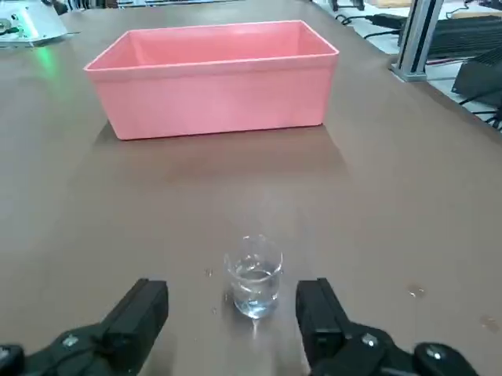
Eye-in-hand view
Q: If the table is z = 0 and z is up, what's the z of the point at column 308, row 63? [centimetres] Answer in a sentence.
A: Measured up from the table, the point at column 308, row 63 is at 9.5 centimeters.
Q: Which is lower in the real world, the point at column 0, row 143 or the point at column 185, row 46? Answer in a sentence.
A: The one that's lower is the point at column 0, row 143.
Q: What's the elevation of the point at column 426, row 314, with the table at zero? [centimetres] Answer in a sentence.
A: The point at column 426, row 314 is 0.0 centimeters above the table.
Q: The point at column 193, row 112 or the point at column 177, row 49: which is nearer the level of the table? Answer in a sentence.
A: Of the point at column 193, row 112 and the point at column 177, row 49, the point at column 193, row 112 is lower.
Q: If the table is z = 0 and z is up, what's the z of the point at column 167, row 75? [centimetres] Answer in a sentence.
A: Relative to the table, the height of the point at column 167, row 75 is 9.2 centimeters.
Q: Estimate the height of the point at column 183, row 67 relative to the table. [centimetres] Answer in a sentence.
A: The point at column 183, row 67 is 10.0 centimeters above the table.
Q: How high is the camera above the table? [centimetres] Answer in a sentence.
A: The lens's height over the table is 21.0 centimeters.
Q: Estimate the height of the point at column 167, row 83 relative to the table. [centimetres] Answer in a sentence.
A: The point at column 167, row 83 is 8.2 centimeters above the table.
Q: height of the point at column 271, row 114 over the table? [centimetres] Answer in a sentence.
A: Relative to the table, the height of the point at column 271, row 114 is 2.7 centimeters.
